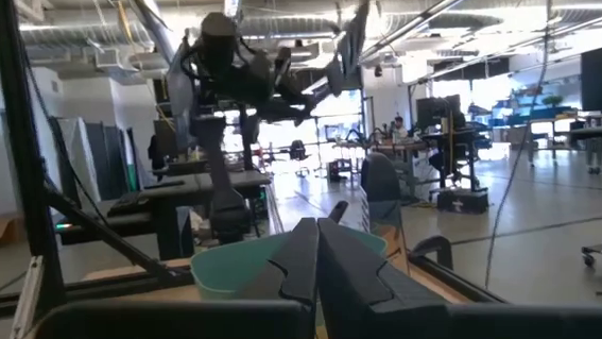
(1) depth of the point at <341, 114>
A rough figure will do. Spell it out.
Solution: eighteen feet
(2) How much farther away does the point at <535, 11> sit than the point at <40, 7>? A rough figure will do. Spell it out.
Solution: four feet
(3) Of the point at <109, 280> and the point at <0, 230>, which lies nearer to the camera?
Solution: the point at <109, 280>
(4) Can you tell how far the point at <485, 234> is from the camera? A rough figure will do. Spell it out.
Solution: ten feet
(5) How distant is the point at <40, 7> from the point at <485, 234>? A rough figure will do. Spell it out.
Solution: sixteen feet
